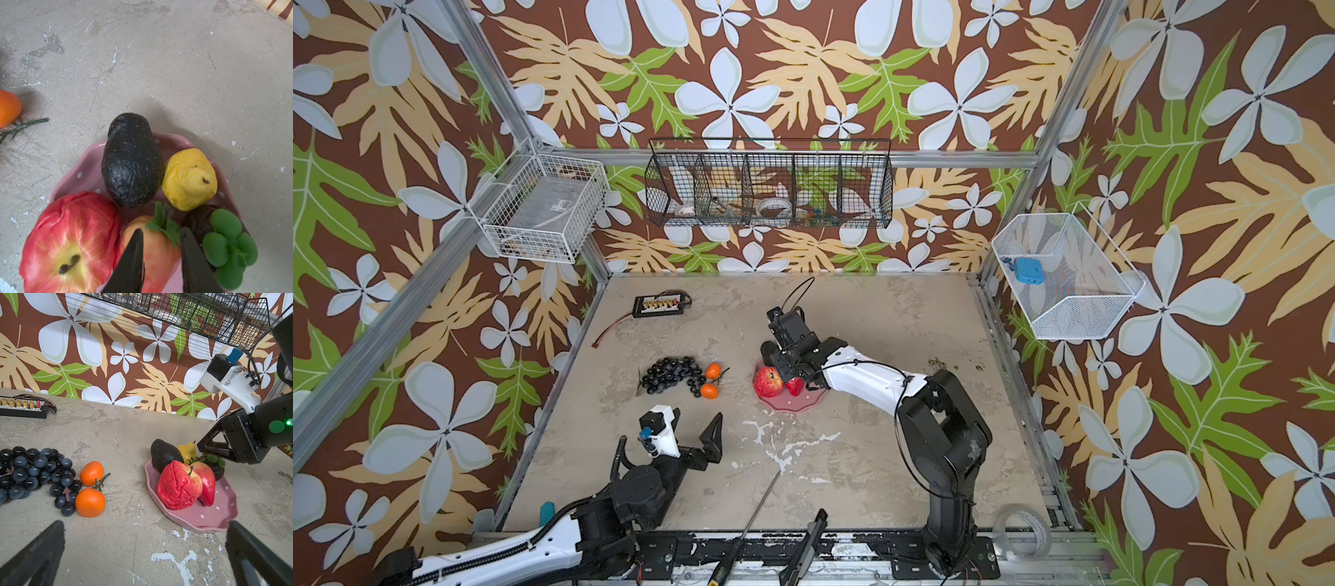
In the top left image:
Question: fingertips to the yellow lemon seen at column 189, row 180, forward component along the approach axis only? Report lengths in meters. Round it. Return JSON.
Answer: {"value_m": 0.05}

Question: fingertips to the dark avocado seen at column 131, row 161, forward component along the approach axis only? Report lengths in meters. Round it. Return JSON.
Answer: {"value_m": 0.05}

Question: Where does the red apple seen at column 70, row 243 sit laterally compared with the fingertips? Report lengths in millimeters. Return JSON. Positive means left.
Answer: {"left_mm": 57}

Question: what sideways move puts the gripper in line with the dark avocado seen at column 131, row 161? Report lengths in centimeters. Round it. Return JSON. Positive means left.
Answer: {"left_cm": 2}

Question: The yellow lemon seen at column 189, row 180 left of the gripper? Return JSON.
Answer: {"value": false}

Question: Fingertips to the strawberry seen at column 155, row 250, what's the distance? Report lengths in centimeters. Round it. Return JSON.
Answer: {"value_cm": 3}

